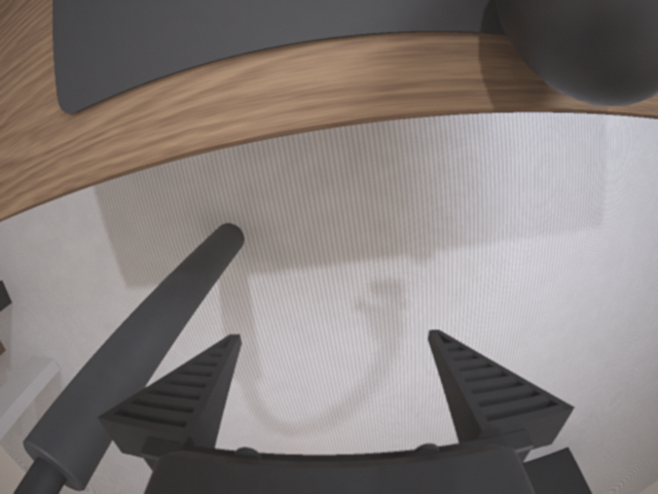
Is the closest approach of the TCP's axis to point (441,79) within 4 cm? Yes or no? No.
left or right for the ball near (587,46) In this image, the ball near (587,46) sits on the gripper's right.
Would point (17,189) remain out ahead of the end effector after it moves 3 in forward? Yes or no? No.
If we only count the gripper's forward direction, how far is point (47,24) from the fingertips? Only counting the approach direction, point (47,24) is forward of the fingertip plane by 0.038 m.
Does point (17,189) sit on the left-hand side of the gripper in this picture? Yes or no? Yes.
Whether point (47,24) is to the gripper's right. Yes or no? No.
